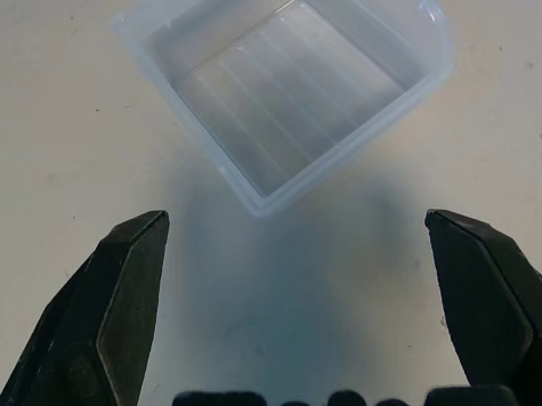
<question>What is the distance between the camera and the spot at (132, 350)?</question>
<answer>Depth: 3.6 inches.</answer>
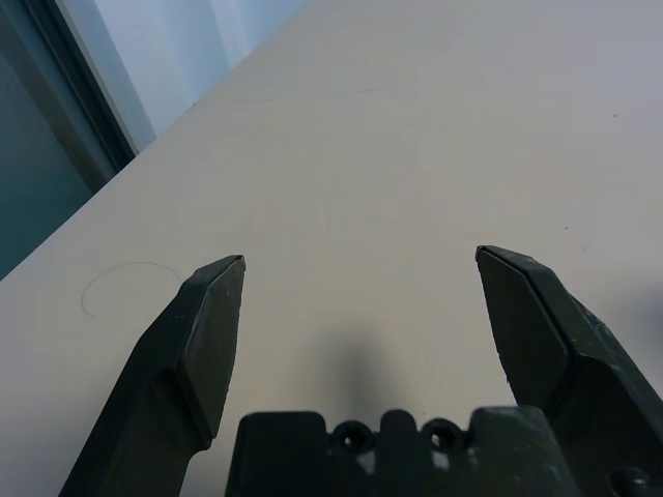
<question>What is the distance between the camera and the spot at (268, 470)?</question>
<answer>Depth: 2.3 inches.</answer>
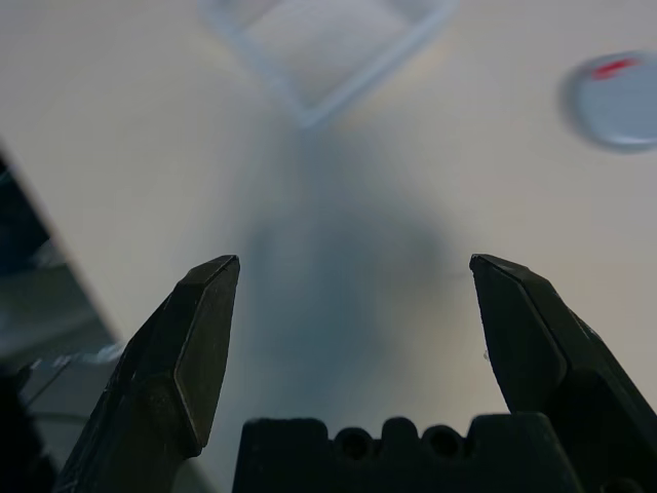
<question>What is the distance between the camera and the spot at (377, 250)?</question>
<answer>Depth: 7.3 inches.</answer>
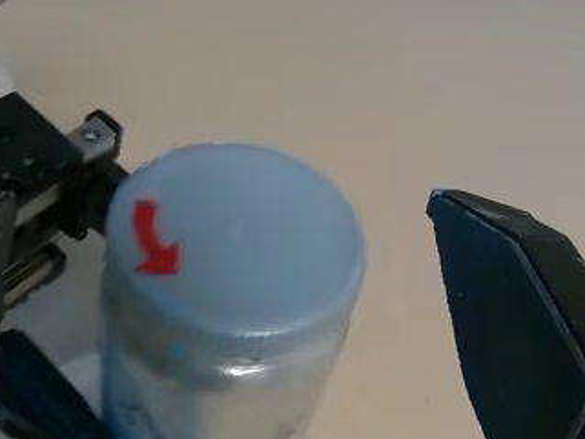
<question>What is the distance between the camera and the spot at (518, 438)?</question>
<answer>Depth: 3.9 inches.</answer>
